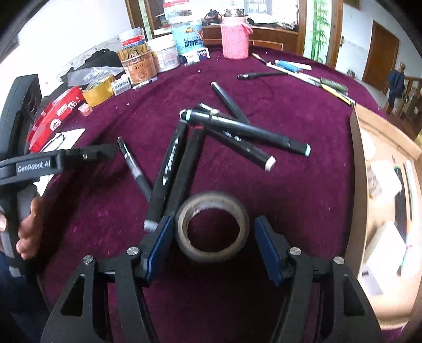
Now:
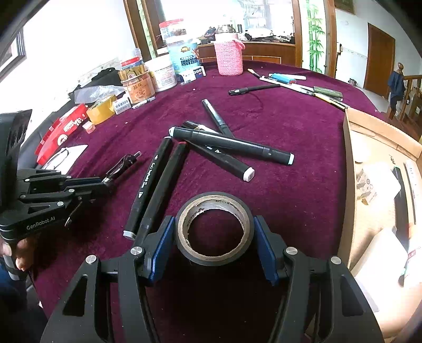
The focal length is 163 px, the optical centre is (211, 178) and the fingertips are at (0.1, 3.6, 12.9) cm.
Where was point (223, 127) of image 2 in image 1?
[239, 113]
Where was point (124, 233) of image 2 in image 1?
[144, 222]
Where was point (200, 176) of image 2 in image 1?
[219, 163]
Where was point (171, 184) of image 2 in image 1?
[193, 170]
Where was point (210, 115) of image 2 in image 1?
[222, 99]
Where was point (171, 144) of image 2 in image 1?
[187, 128]
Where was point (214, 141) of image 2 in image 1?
[234, 128]
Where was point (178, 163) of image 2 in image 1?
[197, 148]
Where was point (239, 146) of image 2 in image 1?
[259, 134]
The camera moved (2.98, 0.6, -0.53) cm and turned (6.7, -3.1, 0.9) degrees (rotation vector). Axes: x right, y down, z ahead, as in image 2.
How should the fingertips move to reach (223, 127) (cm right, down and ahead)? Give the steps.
Match in image 1: (239, 113)
Lens distortion: small
Without the rotation = (239, 113) rotated by (-6.7, 3.1, -0.9) degrees = (246, 133)
Disparity in x = 246 - 223 = 23 px
Pixels from centre = 246 - 211 = 35 px
Depth = (focal length * move right - pixels from centre * move ahead) / disparity = (163 * 2.98 - 35 * (-0.53)) / 23 = (485.74 - (-18.55)) / 23 = 504.29 / 23 = 21.9 cm
Right of the camera: about 1.6 cm
Down from the camera: about -7.1 cm
From the fingertips = (right, down, depth) - fingertips = (1.6, -7.1, 21.9) - (0.1, 3.6, 12.9) = (1.5, -10.7, 9.0) cm
Between the fingers? no
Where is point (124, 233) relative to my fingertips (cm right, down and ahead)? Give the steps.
Match in image 1: (144, 222)
Lens distortion: too large to triangulate
Estimated depth: about 13.0 cm
Right of the camera: about -8.2 cm
Down from the camera: about 5.1 cm
From the fingertips = (right, down, depth) - fingertips = (-8.2, 5.1, 13.0) - (0.1, 3.6, 12.9) = (-8.3, 1.5, 0.1) cm
Between the fingers? no
